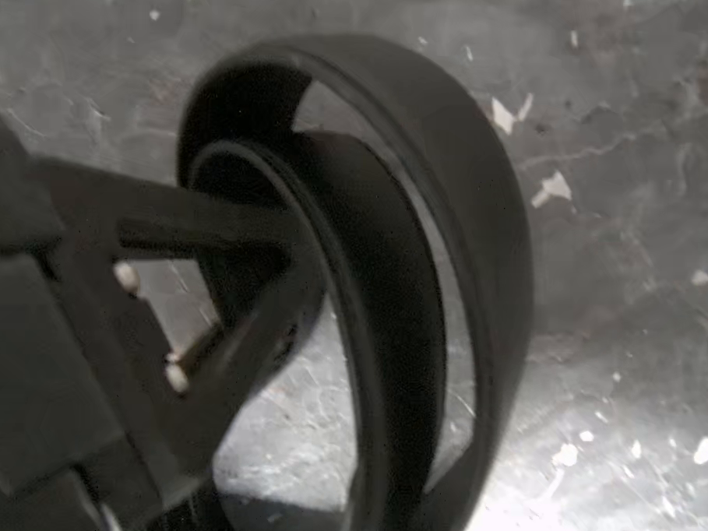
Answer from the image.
camera range to pixel (361, 19) = 16.9 cm.
measured depth of pixel (568, 331) = 14.2 cm.
depth of pixel (274, 509) = 18.3 cm.
far object pixel (323, 486) vs pixel (690, 65) = Pixel (323, 486).
pixel (516, 93) depth value = 14.9 cm.
pixel (545, 165) depth estimate = 14.6 cm.
distance from pixel (516, 93) to pixel (274, 509) = 14.9 cm.
